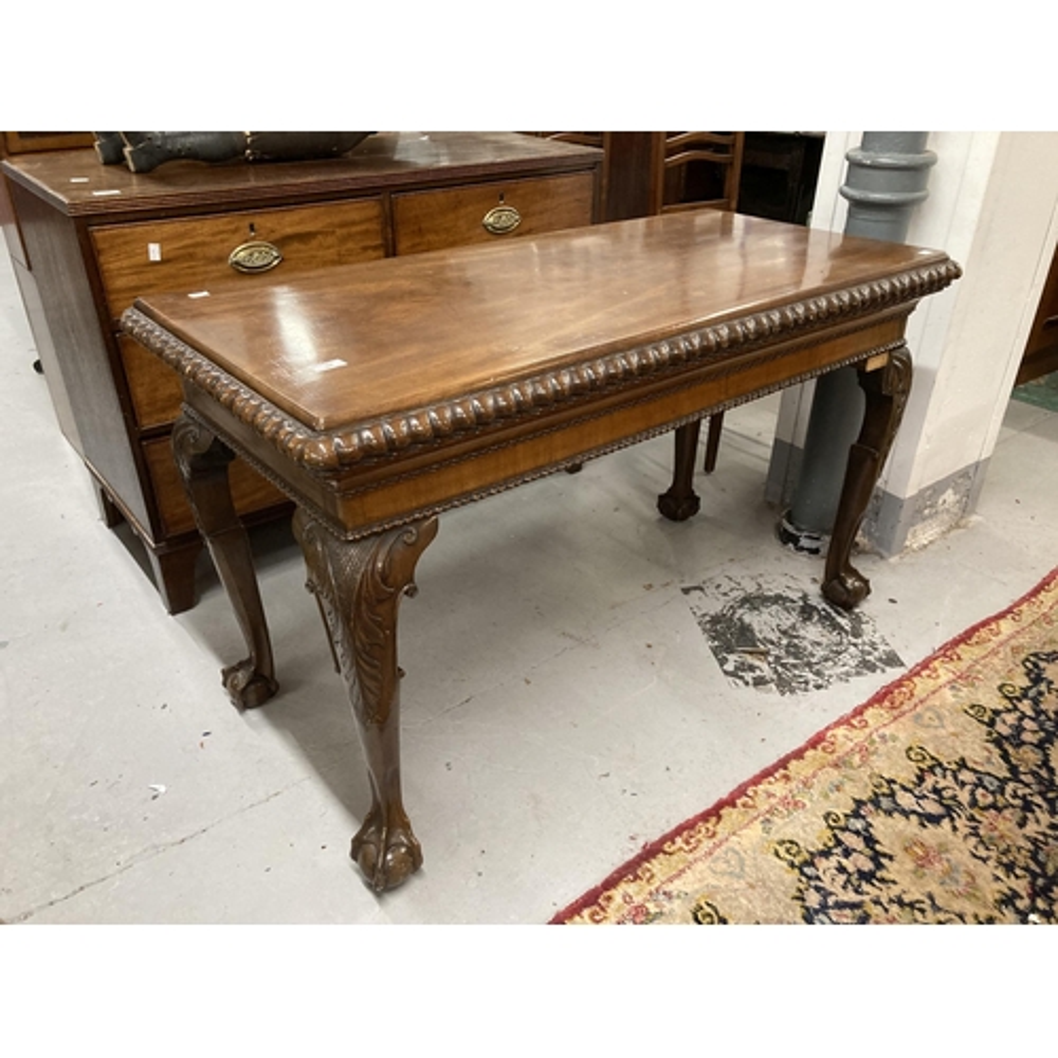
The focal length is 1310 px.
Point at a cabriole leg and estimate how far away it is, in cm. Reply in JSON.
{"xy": [371, 669], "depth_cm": 198.6}
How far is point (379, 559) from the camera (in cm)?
189.8
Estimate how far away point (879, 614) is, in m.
2.895
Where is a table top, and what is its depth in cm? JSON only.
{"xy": [530, 312], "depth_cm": 213.3}
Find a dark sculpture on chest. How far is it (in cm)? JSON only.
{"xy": [219, 147], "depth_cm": 273.9}
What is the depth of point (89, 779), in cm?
243.0
